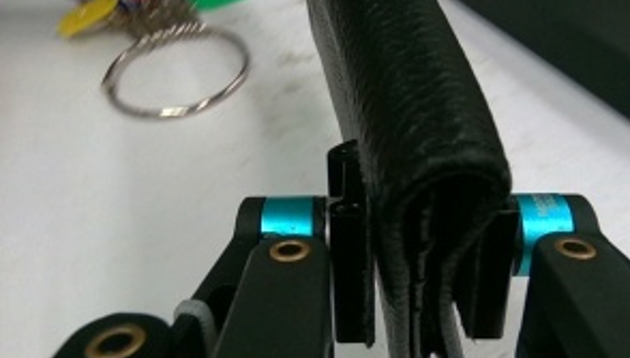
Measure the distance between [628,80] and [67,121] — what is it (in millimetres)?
292

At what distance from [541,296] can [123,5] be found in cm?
34.3

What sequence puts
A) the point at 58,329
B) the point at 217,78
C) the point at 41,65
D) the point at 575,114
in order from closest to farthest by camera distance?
the point at 58,329 → the point at 575,114 → the point at 217,78 → the point at 41,65

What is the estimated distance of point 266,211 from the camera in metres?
0.092

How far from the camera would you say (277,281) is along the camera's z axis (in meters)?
0.069

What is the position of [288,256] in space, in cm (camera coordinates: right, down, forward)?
(-0.4, 1.3, 7.8)

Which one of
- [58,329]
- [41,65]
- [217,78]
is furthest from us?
[41,65]

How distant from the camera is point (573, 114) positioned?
22.1cm

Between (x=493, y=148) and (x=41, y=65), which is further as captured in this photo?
(x=41, y=65)

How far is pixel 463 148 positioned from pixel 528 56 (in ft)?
0.749

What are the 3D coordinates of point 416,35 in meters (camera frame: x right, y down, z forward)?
(0.019, -0.026, 0.084)

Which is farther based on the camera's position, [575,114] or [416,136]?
[575,114]

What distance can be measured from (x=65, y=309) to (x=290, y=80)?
0.527ft

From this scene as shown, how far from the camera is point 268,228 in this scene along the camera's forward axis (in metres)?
0.090

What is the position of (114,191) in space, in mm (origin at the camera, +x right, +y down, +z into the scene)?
(-93, 6, 231)

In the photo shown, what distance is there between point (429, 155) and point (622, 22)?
0.285m

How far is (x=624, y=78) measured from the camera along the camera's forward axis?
0.204m

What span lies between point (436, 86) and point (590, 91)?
0.198 meters

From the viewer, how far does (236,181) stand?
8.81 inches

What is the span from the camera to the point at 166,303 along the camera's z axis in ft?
0.601

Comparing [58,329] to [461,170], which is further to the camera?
[58,329]

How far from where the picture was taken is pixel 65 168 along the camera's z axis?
0.816 feet

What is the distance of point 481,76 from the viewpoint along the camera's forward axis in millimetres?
253
